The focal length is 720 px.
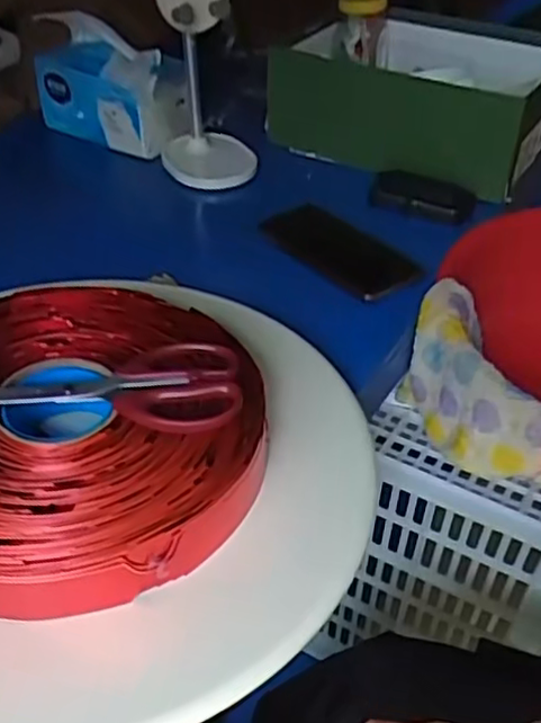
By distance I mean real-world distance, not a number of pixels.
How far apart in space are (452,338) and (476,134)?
327 millimetres

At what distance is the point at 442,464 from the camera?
67.2 centimetres

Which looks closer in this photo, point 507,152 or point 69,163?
point 507,152

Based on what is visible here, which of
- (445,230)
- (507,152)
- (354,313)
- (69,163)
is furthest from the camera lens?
(69,163)

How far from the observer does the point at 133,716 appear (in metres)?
0.34

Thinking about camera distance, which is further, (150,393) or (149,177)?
(149,177)

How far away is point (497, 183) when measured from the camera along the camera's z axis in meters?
0.91

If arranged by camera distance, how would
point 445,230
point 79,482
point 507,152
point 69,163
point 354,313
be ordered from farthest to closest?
point 69,163
point 507,152
point 445,230
point 354,313
point 79,482

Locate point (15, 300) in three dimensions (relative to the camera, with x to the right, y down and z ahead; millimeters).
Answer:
(-191, -43, 553)

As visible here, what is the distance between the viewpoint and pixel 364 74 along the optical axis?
799 millimetres

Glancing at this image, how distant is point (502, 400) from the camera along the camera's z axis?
56.2cm

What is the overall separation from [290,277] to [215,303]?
11.1 centimetres

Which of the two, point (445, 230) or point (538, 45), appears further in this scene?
point (538, 45)

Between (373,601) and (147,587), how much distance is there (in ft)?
1.57

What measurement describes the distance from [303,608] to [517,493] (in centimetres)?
32.6

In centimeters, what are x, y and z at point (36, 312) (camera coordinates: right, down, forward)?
(-17.3, -3.4, 54.4)

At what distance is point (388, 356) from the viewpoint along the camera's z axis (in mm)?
629

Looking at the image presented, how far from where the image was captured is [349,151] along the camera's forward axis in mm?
902

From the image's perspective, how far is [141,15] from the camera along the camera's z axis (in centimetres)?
114.3

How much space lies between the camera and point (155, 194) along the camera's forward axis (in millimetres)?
880

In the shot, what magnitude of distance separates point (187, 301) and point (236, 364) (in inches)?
6.53

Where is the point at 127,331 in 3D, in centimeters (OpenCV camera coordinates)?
(-10.2, -1.9, 52.6)

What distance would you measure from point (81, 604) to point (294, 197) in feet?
1.85
